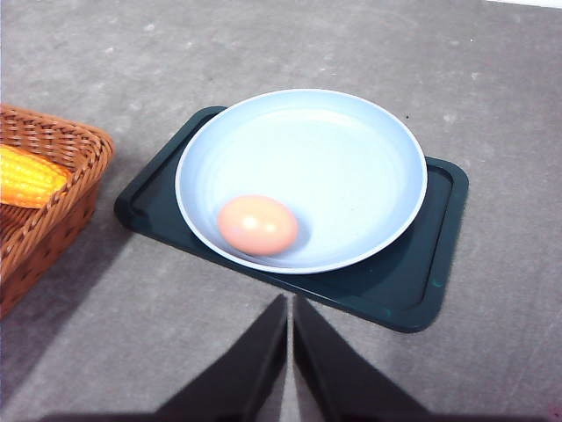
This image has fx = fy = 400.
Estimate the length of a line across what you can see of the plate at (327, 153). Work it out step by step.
Real size: about 19.4 cm
Opposite edges: (176, 190), (426, 172)
Apparent size = sqrt((426 - 176)^2 + (190 - 172)^2) = 251 px
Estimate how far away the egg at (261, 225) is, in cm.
28.4
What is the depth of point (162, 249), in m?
0.311
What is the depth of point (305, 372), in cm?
8.7
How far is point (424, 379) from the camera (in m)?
0.243
